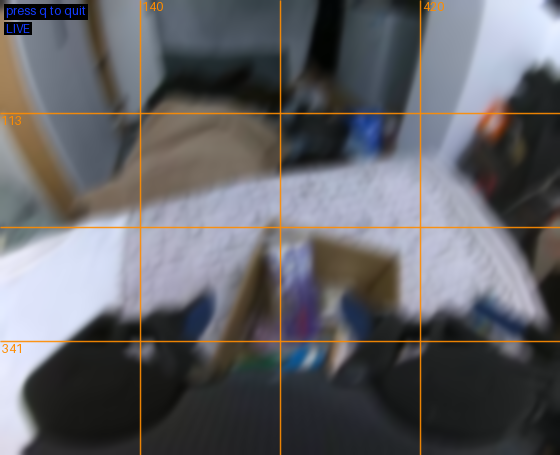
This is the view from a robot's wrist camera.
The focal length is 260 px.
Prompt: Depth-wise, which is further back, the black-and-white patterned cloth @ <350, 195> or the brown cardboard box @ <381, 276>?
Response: black-and-white patterned cloth

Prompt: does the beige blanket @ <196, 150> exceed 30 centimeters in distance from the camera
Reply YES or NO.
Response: YES

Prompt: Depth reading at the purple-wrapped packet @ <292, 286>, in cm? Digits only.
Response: 25.8

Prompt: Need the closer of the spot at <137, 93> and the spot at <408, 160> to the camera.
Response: spot at <408, 160>

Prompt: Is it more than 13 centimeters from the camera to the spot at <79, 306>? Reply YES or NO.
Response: YES

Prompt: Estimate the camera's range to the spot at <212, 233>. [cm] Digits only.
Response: 39.9

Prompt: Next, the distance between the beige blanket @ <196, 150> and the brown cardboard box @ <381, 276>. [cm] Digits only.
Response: 51.5

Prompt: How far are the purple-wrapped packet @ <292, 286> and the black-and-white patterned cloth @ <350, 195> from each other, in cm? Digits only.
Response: 25.8

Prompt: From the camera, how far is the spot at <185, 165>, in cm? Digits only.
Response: 56.4

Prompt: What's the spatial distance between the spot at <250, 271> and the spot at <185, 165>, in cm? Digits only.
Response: 41.2

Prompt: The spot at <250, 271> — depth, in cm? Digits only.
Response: 25.1

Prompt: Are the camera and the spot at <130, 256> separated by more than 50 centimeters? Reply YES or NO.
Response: NO

